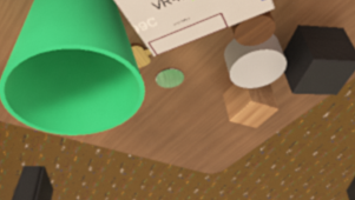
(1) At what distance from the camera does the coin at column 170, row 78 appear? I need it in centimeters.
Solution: The camera sees the coin at column 170, row 78 at a depth of 37.9cm.
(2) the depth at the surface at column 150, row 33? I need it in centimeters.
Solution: Seen from the camera, the surface at column 150, row 33 lies at a depth of 23.7cm.
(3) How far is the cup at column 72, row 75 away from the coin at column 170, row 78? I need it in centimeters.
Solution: The cup at column 72, row 75 and the coin at column 170, row 78 sit about 9.5cm from each other.
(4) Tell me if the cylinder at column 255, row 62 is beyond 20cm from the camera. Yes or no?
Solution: yes
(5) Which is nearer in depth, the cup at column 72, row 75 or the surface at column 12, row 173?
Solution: Out of the cup at column 72, row 75 and the surface at column 12, row 173, closest to the camera is the cup at column 72, row 75.
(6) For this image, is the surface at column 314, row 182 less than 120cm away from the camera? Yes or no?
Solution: no
